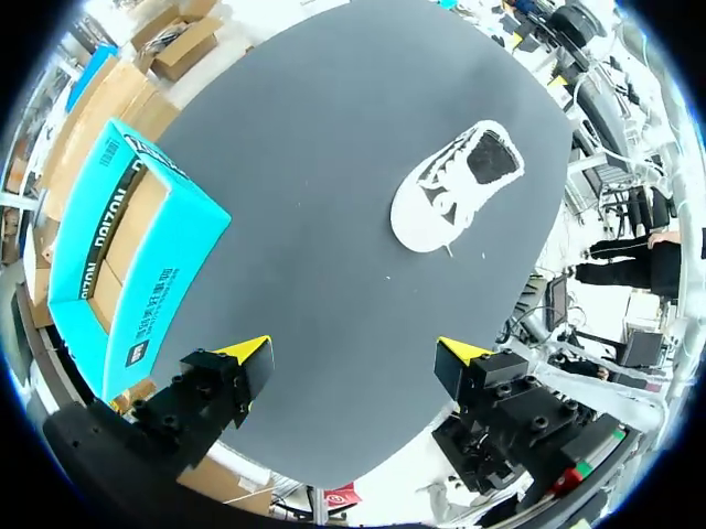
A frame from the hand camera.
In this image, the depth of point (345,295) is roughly 30.6 cm.
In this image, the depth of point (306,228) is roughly 30.0 cm.
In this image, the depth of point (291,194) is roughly 29.8 cm.
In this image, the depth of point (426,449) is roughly 115.3 cm.
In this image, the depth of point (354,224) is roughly 30.7 cm.
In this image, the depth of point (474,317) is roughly 32.8 cm.
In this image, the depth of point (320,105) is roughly 30.2 cm.
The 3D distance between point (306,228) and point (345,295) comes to 10.3 cm.
